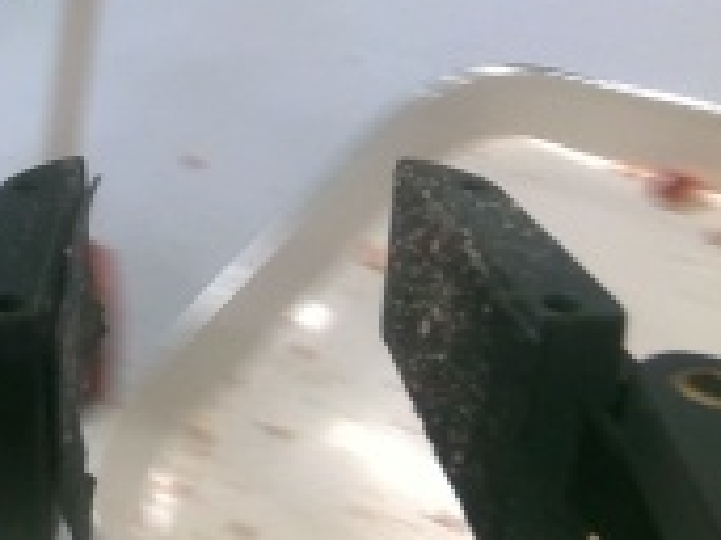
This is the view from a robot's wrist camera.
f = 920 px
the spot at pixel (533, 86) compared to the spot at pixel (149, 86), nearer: spot at pixel (533, 86)
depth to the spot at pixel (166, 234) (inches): 10.7
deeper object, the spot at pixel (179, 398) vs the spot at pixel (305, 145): spot at pixel (305, 145)
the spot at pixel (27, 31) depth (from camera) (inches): 15.9
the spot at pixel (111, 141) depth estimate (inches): 12.4
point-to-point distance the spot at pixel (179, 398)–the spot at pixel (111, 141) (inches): 5.2
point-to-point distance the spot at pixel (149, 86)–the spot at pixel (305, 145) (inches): 3.4
